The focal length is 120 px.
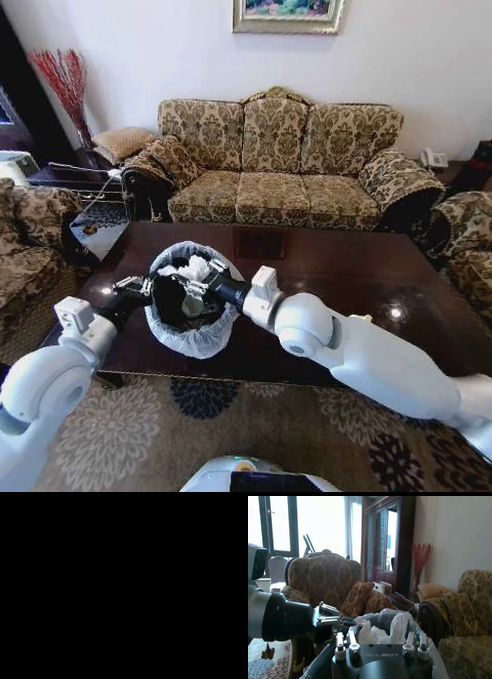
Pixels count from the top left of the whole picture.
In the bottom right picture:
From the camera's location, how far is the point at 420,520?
2617 mm

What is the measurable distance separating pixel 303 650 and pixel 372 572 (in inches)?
106.61

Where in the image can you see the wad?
(379, 631)

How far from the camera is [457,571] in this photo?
201.0cm

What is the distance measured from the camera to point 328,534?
3651mm

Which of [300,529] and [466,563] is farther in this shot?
[300,529]

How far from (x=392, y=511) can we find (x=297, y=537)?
2510mm

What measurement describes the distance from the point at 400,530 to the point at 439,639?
1.821m

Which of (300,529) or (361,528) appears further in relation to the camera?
(361,528)

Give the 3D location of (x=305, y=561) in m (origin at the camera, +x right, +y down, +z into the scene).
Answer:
(-0.848, -0.265, 1.598)

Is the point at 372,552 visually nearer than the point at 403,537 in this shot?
No

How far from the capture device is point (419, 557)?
247.6 cm

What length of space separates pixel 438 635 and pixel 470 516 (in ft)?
4.892

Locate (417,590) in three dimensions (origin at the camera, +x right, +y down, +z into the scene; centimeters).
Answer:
(92.8, 2.9, 248.2)

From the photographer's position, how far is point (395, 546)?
8.799 ft

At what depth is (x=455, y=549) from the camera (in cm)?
204.0

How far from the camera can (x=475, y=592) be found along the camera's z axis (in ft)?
5.032
